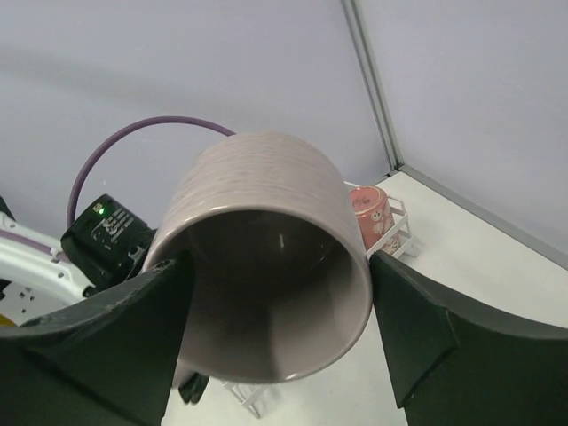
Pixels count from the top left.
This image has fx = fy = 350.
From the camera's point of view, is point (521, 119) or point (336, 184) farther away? point (521, 119)
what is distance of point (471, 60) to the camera around 0.527 m
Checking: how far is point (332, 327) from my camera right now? around 0.155 m
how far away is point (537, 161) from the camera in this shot around 0.506 m
